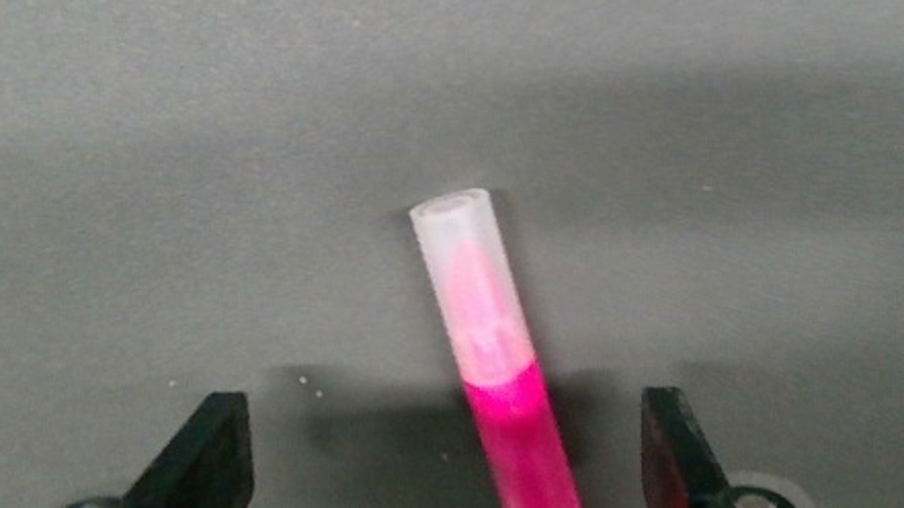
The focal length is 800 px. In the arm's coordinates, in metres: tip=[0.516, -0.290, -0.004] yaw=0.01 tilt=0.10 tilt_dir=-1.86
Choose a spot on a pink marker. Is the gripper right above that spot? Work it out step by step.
Pink marker: at (507, 388)
Going straight down, the gripper lands at: (449, 444)
Offset right in the picture ≈ 0.012 m
Offset up in the picture ≈ 0.018 m
Picture right, in the arm's axes = (cos(yaw), sin(yaw)) = (cos(0.01), sin(0.01)) = (1.000, 0.010)
Picture up, in the arm's axes = (-sin(yaw), cos(yaw)) = (-0.010, 1.000)
Move = offset right × picture right + offset up × picture up = 0.012 × (1.000, 0.010) + 0.018 × (-0.010, 1.000) = (0.012, 0.018) m
Target = tip + move = (0.516, -0.290) + (0.012, 0.018) = (0.528, -0.272) m
Length of the move = √(0.012² + 0.018²) = 0.022 m
Lined up (within 0.02 m)? 0.022 ≥ 0.02, so no
